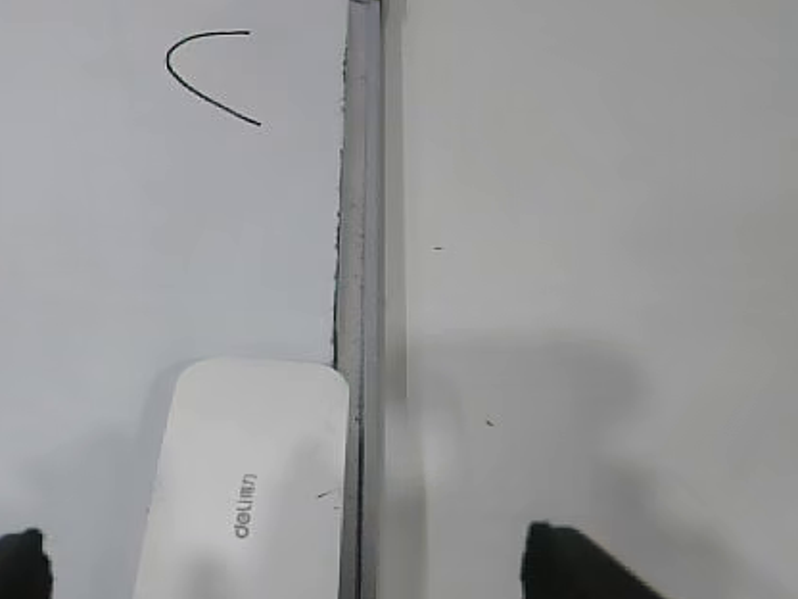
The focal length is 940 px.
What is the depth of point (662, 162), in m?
0.453
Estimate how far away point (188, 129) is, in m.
0.456
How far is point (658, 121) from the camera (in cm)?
47.1
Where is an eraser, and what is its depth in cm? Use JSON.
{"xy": [240, 550], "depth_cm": 29.3}
